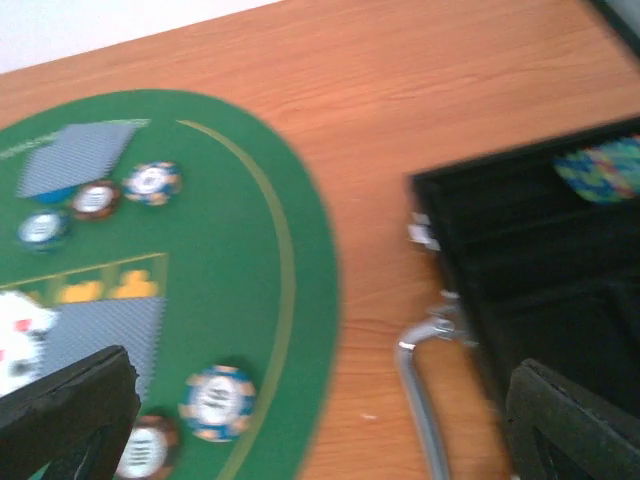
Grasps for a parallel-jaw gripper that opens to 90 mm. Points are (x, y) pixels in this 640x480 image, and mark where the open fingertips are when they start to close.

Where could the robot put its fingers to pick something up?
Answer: [[126, 210], [187, 164]]

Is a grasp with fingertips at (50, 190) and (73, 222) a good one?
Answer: No

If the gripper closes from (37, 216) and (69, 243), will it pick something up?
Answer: Yes

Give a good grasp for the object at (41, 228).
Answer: [[12, 239], [85, 230]]

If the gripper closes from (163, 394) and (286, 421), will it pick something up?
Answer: Yes

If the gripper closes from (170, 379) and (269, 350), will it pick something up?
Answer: No

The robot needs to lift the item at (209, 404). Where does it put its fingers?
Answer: [[203, 460], [241, 353]]

